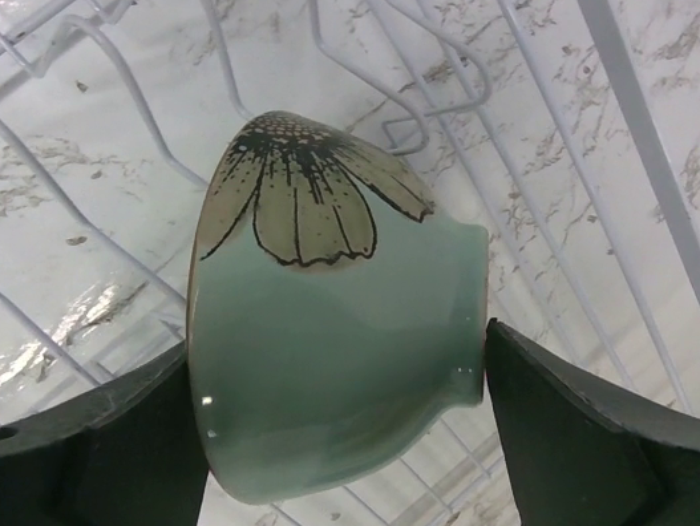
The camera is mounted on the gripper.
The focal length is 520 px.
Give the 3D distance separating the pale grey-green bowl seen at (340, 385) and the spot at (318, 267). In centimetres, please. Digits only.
2.7

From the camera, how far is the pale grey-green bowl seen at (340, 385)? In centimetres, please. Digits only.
11.6

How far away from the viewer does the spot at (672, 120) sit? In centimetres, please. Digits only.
28.5

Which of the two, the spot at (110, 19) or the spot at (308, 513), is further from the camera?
spot at (308, 513)

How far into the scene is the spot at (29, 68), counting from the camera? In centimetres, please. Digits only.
18.8

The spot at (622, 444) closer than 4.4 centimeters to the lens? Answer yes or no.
No

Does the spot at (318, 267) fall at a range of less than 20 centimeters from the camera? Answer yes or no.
Yes

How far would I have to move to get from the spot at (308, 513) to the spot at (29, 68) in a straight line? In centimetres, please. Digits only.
24.9

